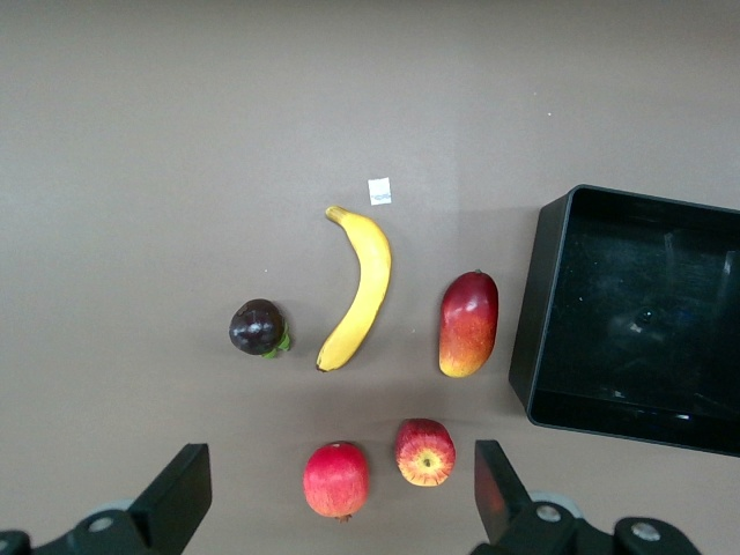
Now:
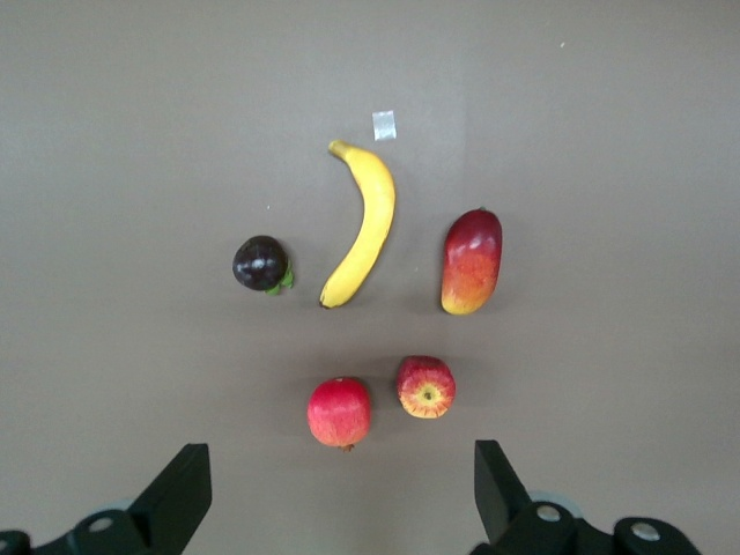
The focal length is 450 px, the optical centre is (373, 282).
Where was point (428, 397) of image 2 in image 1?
[427, 464]
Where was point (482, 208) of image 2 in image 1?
[478, 271]
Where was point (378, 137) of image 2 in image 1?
[374, 202]
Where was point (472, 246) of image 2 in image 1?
[468, 309]
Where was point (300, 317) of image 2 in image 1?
[296, 380]
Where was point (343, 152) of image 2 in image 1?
[340, 217]
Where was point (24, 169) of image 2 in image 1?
[28, 235]
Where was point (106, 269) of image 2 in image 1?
[103, 333]
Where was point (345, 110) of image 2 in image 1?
[341, 177]
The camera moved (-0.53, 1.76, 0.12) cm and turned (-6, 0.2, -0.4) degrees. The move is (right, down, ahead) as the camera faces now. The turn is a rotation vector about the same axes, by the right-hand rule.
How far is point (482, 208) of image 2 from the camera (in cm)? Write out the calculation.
Match in image 1: (478, 271)
Lens distortion: small
With the camera's turn undone = (478, 271) rotated by (6, -0.2, 0.4) degrees = (477, 224)
Disparity in y = 224 - 208 = 16 px
Pixels from centre = 224 - 282 = -58 px
Depth = (focal length × move down - pixels from centre × move ahead) / disparity = (450 × 1.76 - (-58) × 0.12) / 16 = (792 - (-6.96)) / 16 = 798.96 / 16 = 49.9 cm
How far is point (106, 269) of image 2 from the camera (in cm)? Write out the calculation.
Match in image 1: (103, 333)
Lens distortion: small
With the camera's turn undone = (103, 333) rotated by (6, -0.2, 0.4) degrees = (102, 284)
Disparity in y = 284 - 269 = 15 px
Pixels from centre = 284 - 282 = 2 px
Depth = (focal length × move down - pixels from centre × move ahead) / disparity = (450 × 1.76 - 2 × 0.12) / 15 = (792 - 0.24) / 15 = 791.76 / 15 = 52.8 cm
